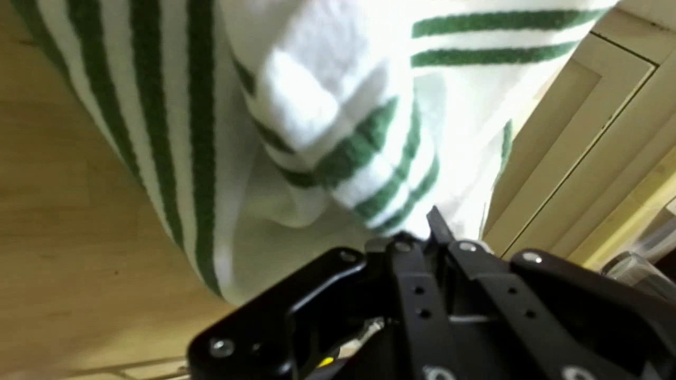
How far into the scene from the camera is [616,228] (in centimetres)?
52.7

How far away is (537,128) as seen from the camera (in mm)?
615

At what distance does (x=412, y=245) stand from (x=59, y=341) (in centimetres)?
19.4

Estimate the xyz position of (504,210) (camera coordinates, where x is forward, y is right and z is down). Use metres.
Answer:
(0.673, 0.284, 0.033)

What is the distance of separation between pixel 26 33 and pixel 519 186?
0.663m

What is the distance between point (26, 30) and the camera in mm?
108

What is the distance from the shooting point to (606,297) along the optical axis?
0.101 meters

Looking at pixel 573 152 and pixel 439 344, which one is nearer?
pixel 439 344

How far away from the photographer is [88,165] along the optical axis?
143mm

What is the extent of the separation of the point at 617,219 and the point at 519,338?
0.560m

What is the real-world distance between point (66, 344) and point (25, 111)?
142mm

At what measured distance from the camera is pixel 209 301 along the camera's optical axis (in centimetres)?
23.3

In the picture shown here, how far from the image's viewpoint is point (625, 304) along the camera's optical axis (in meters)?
0.098

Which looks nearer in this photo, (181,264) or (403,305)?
(403,305)

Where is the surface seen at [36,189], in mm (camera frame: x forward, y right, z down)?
(141, -110, -1)

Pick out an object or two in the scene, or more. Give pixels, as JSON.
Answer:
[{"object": "towel", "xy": [179, 121]}]

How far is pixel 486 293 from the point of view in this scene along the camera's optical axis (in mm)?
97

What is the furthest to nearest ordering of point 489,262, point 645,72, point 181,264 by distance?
point 645,72 → point 181,264 → point 489,262
